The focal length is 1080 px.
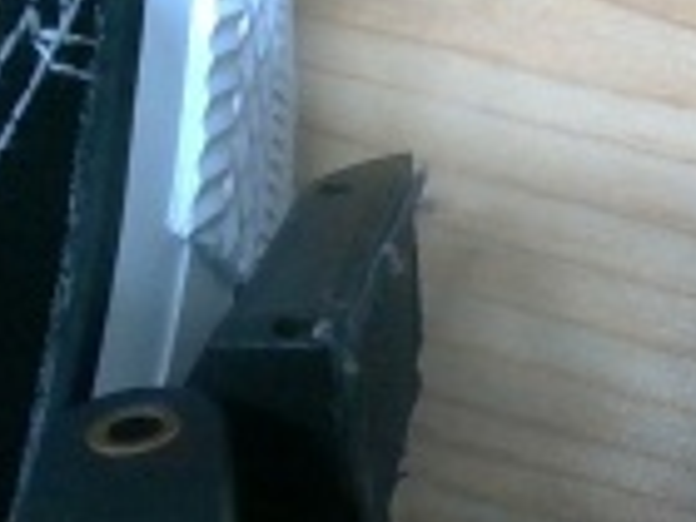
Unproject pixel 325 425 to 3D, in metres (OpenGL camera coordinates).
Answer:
(-0.001, -0.010, -0.072)

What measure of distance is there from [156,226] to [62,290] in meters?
0.014

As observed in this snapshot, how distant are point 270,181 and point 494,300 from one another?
3.0 centimetres

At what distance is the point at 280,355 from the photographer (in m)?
0.071

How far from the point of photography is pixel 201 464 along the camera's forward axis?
2.59 inches

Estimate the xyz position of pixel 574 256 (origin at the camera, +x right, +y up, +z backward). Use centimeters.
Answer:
(2.4, 0.1, -11.3)

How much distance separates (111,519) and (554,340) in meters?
0.058

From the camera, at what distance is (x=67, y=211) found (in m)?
0.084

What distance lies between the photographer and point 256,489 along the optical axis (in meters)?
0.074

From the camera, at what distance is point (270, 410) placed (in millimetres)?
72

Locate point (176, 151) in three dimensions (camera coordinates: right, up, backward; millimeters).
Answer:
(-14, 9, -93)

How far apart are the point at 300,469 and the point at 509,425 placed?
39 mm

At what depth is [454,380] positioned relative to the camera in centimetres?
10.9

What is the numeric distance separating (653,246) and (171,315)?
0.184ft

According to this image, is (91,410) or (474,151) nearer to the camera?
(91,410)

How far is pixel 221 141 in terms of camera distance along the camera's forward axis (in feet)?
0.317

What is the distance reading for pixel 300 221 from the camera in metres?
0.086

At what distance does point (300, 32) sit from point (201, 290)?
0.192 ft

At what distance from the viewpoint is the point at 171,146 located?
0.093m
